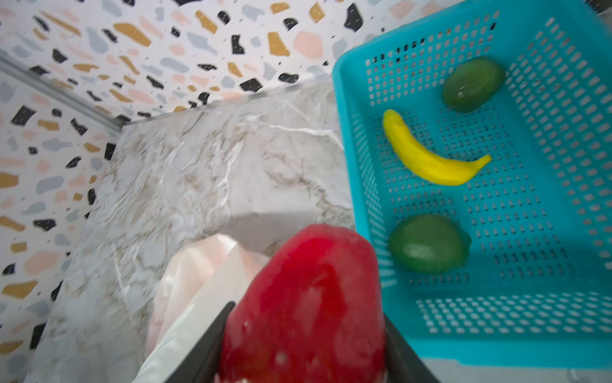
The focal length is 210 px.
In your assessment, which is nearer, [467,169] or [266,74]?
[467,169]

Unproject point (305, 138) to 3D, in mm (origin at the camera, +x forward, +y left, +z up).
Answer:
(421, -9, 92)

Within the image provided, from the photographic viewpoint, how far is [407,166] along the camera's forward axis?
31.5 cm

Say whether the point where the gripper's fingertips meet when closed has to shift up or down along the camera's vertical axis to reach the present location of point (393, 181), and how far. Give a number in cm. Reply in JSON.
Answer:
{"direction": "up", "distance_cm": 6.2}

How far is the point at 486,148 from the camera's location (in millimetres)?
301

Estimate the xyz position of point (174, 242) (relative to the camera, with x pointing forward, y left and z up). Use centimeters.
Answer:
(45.8, 27.2, -10.7)

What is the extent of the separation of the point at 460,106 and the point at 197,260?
0.438m

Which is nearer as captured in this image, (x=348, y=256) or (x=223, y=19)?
(x=348, y=256)

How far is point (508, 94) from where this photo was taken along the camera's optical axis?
0.989 feet

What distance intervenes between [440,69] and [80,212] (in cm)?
95.4

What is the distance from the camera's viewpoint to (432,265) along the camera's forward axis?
0.762 ft

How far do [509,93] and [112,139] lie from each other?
101.5 centimetres

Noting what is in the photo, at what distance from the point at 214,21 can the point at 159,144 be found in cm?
34.8

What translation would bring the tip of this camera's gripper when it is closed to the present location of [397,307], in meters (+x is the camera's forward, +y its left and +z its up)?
(0.133, -0.103, -0.067)

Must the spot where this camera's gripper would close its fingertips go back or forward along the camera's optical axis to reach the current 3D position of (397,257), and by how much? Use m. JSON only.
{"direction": "forward", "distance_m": 0.162}

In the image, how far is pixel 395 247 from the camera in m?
0.258

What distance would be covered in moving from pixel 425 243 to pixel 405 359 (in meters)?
0.206

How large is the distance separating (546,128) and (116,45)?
75.1cm

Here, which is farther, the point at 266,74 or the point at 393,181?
the point at 266,74

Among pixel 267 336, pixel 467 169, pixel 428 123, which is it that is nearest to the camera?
pixel 267 336

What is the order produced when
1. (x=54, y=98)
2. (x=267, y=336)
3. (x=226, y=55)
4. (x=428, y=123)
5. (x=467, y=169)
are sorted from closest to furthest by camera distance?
(x=267, y=336), (x=467, y=169), (x=428, y=123), (x=226, y=55), (x=54, y=98)

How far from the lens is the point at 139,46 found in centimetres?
45.4

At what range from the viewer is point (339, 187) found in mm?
362

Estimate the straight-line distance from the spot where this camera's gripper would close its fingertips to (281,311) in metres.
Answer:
0.032

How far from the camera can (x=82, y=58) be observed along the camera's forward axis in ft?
1.616

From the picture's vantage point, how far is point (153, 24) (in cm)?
41.0

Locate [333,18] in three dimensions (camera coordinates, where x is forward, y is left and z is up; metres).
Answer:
(0.369, -0.056, 0.277)
